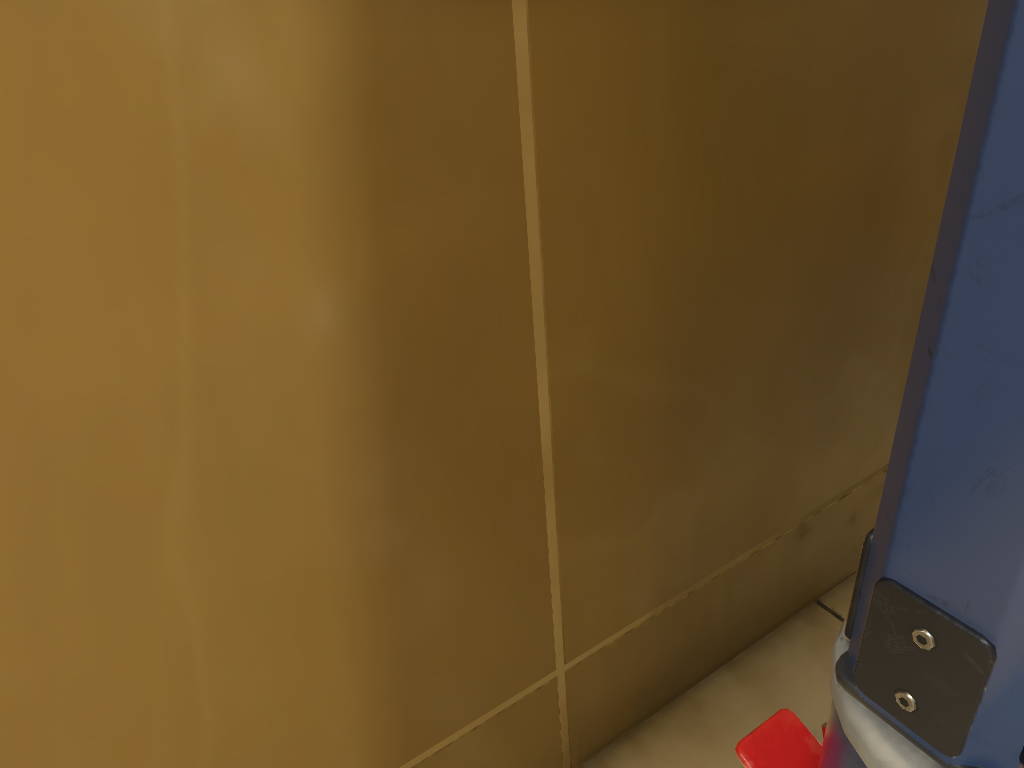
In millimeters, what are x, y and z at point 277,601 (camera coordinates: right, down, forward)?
(-73, 68, 239)

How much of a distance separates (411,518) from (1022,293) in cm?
18.2

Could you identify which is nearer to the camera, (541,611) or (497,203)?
(497,203)

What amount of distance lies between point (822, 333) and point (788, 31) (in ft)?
0.46

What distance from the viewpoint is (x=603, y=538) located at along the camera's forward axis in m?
0.32

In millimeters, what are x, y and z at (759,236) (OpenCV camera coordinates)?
(97, -58, 300)

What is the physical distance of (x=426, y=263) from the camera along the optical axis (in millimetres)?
221

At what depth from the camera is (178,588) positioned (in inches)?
8.56

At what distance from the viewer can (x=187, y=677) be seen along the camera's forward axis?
0.23 m

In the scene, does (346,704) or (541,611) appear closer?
(346,704)

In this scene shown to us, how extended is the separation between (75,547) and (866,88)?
31.6 cm

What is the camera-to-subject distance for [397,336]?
8.88 inches

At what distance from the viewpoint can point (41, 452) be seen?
183mm

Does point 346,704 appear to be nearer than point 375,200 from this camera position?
No

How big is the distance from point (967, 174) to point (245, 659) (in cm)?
23.4

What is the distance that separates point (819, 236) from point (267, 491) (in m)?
0.24

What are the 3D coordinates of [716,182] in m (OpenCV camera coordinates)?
(0.074, -0.072, 0.275)

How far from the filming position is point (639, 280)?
27.3cm

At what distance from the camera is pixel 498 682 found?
0.32 metres

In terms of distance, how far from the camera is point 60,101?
6.22 inches

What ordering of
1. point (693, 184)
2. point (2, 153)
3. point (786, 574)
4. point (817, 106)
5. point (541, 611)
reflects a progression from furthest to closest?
point (786, 574) → point (541, 611) → point (817, 106) → point (693, 184) → point (2, 153)

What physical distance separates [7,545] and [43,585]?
15mm

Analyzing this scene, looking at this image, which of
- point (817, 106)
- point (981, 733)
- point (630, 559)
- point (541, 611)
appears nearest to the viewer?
point (981, 733)
